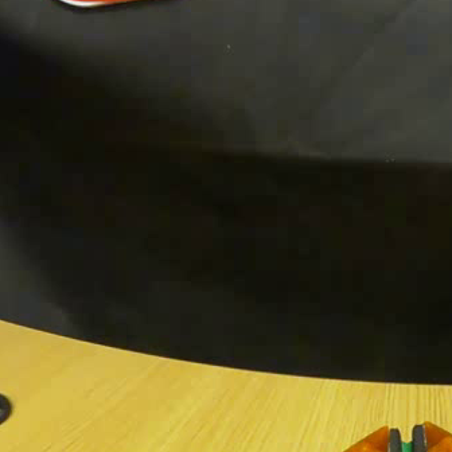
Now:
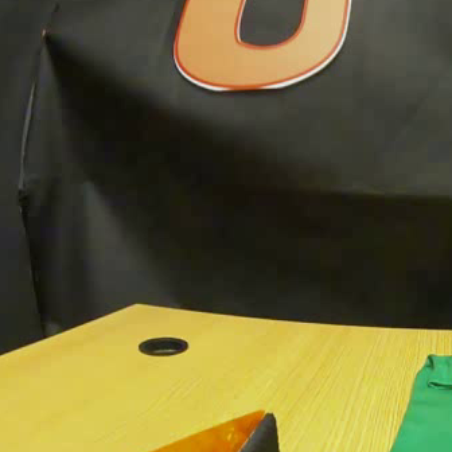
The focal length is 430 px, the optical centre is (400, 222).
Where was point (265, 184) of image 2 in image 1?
[141, 146]
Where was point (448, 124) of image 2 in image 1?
[443, 45]
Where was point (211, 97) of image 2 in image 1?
[79, 16]
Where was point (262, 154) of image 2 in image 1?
[140, 97]
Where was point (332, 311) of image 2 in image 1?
[246, 348]
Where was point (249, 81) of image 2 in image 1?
out of view
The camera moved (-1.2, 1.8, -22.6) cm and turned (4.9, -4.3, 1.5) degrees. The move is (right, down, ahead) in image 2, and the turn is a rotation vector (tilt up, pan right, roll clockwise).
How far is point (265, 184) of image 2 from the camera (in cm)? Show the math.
Same point in image 1: (141, 146)
Lens distortion: too large to triangulate
Depth by eye ≈ 55.0 cm
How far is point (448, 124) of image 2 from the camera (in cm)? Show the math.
Same point in image 1: (443, 45)
Lens distortion: too large to triangulate
Depth by eye ≈ 50.9 cm
